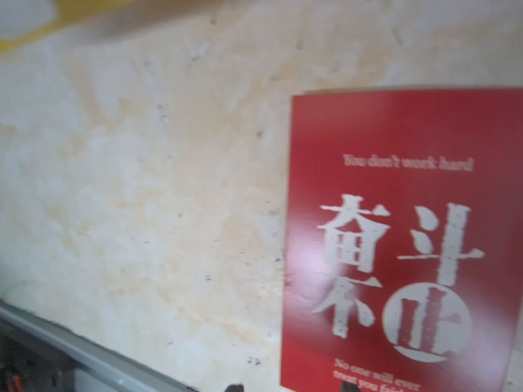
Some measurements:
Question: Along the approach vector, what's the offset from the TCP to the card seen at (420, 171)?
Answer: Roughly 4.3 cm ahead of the tips.

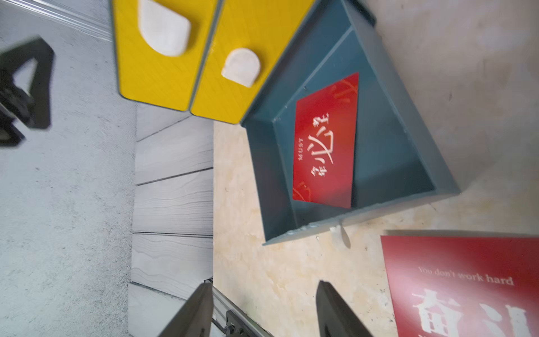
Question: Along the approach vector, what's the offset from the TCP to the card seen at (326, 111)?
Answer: Roughly 18.2 cm ahead of the tips.

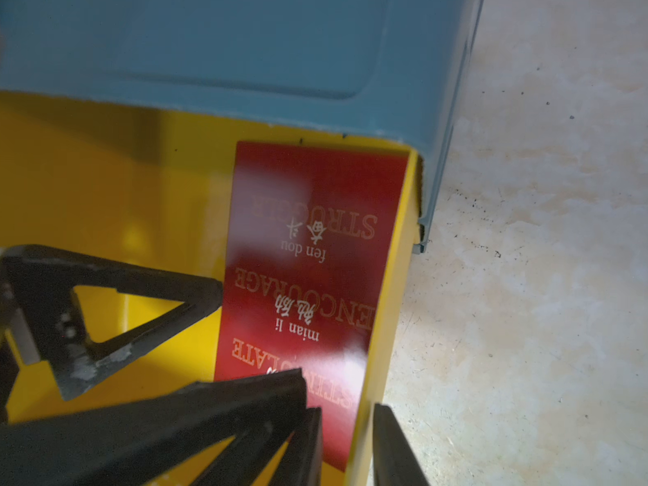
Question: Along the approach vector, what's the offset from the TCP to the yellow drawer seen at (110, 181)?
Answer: Roughly 9.9 cm ahead of the tips.

